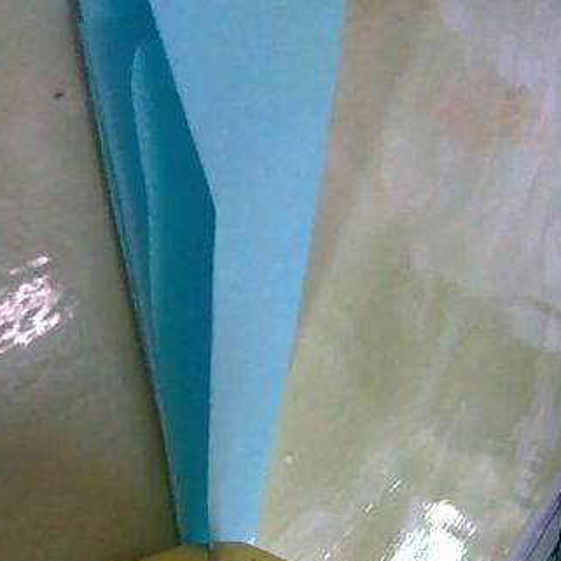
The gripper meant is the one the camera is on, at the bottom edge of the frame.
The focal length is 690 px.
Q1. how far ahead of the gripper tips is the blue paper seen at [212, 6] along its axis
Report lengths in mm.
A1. Approx. 5 millimeters.

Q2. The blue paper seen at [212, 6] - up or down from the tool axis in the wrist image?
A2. It has to go up to point at the blue paper seen at [212, 6].

